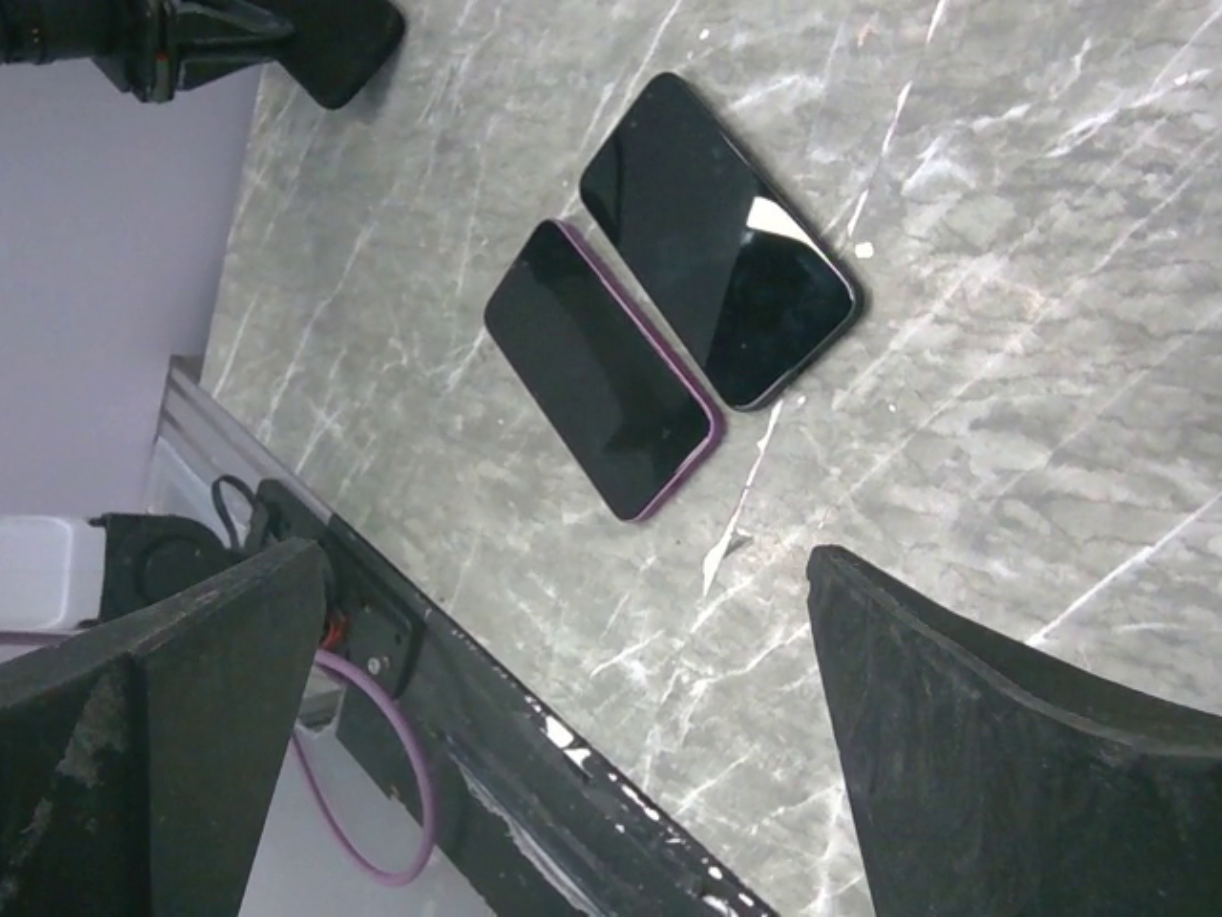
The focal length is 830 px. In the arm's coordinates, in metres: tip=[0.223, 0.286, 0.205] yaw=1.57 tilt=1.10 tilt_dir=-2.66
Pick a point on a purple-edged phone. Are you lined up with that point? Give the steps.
Purple-edged phone: at (631, 415)
Where the gripper would land if it went straight down: (947, 525)
Error right in the picture ≈ -0.135 m
Error up in the picture ≈ 0.046 m
Picture right, in the arm's axes = (cos(yaw), sin(yaw)) = (cos(1.57), sin(1.57)) = (0.001, 1.000)
Picture up, in the arm's axes = (-sin(yaw), cos(yaw)) = (-1.000, 0.001)
Move = error right × picture right + error up × picture up = -0.135 × (0.001, 1.000) + 0.046 × (-1.000, 0.001) = (-0.046, -0.135) m
Target = tip + move = (0.223, 0.286) + (-0.046, -0.135) = (0.177, 0.151) m
Length of the move = √((-0.046)² + (-0.135)²) = 0.143 m
Lined up (within 0.02 m)? 0.143 ≥ 0.02, so no
